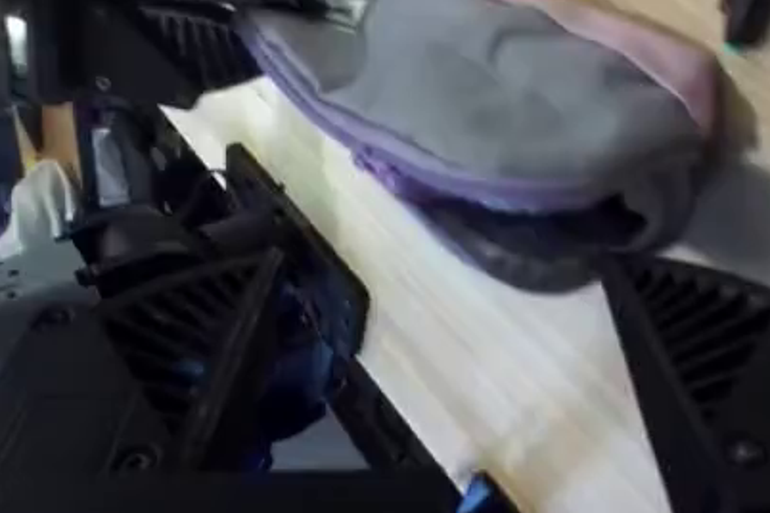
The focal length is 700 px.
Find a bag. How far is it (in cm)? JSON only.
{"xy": [521, 108], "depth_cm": 21.9}
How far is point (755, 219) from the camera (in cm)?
24.3
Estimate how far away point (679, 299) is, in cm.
15.2
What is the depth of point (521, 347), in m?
0.364
